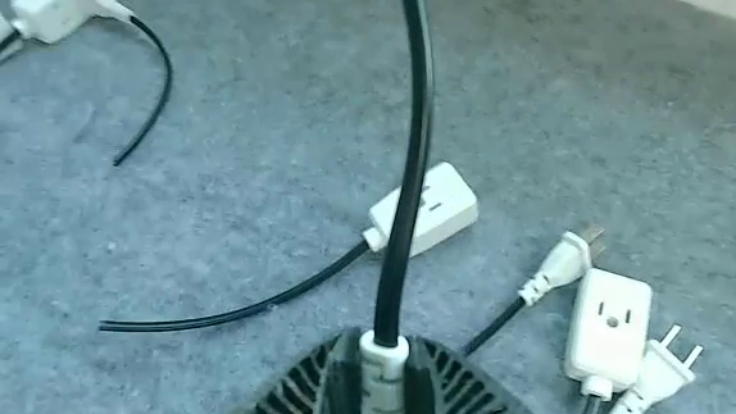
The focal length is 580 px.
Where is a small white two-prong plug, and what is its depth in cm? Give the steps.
Position in the image: (571, 256)
Endpoints: (547, 253), (579, 278)
Apparent size = sqrt((579 - 547)^2 + (278 - 253)^2) = 41 px
Actual size ≈ 1.9 cm
Distance from the camera = focal length * actual size / apparent size = 580 * 1.9 / 41 = 26.9 cm
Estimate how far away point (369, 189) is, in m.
0.310
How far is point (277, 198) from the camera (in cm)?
30.7
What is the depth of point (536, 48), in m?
0.364
